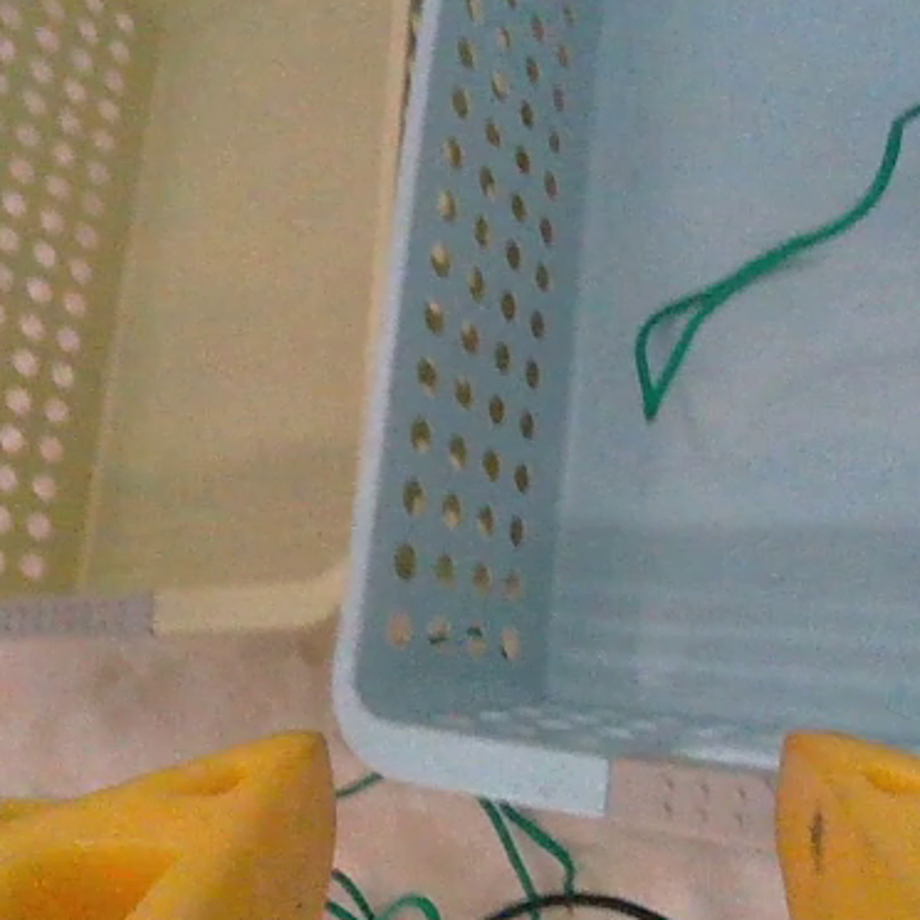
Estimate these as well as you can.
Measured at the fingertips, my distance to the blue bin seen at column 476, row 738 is 99 mm.
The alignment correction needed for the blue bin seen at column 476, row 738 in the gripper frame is 14 mm left and 65 mm down.
